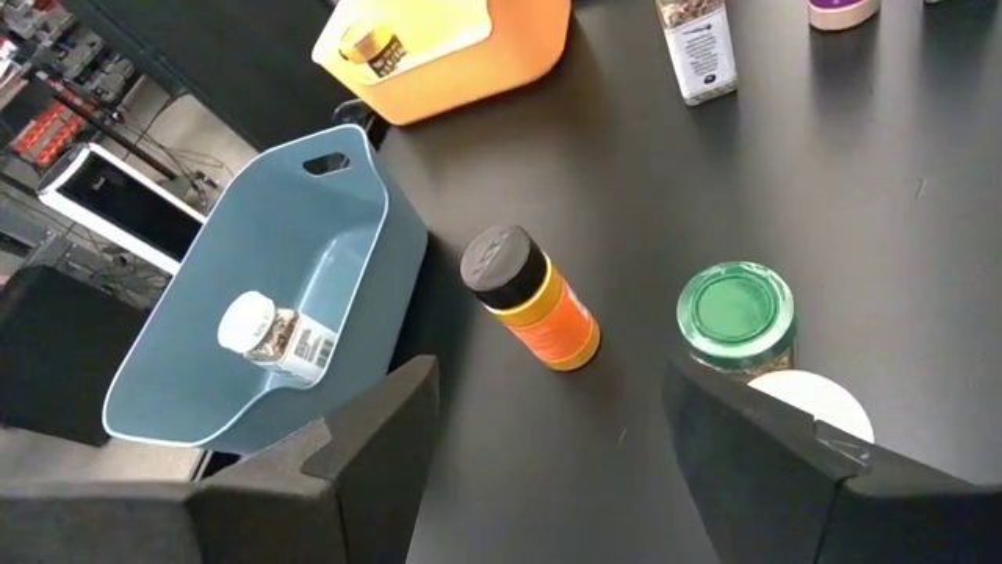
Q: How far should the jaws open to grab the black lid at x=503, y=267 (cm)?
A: Approximately 4.1 centimetres.
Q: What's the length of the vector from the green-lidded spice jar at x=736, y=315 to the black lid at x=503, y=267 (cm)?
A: Approximately 12.0 centimetres.
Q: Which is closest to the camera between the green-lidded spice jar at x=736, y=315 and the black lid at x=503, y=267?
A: The green-lidded spice jar.
